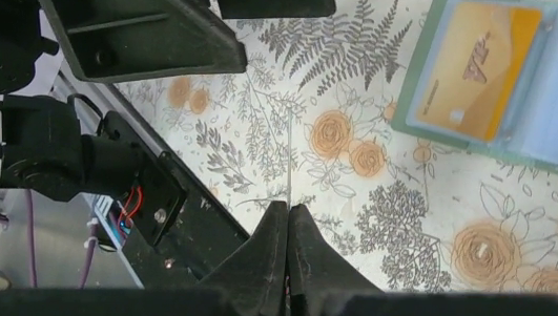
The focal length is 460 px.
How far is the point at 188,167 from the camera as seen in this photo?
47.3cm

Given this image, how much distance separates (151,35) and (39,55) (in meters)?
0.16

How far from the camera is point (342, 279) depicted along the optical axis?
8.3cm

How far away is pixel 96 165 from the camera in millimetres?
468

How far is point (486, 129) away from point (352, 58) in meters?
0.13

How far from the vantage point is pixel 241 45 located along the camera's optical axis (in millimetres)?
166

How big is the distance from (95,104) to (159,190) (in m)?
0.19

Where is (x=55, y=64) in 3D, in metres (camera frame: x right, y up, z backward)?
(-0.332, 0.139, -0.680)

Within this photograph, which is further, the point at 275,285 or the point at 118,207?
the point at 118,207

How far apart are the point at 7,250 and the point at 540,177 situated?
29.24 inches

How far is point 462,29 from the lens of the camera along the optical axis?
0.982 ft

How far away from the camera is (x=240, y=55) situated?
16.6cm

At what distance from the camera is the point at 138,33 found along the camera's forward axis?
186 mm

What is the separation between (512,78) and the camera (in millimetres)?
274

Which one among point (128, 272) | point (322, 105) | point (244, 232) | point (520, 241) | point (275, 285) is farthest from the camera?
point (128, 272)

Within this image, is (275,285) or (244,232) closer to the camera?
(275,285)

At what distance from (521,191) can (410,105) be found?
92mm

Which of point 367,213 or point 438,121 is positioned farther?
point 367,213

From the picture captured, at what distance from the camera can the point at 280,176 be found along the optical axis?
0.39 metres

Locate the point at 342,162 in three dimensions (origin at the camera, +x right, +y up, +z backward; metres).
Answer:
(0.049, -0.003, -0.354)

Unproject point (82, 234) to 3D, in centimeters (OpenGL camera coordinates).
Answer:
(-24.7, -9.6, -57.6)

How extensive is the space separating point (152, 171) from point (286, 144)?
0.575 ft

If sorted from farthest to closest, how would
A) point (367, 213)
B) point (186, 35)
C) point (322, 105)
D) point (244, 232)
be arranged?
point (244, 232) > point (322, 105) > point (367, 213) > point (186, 35)
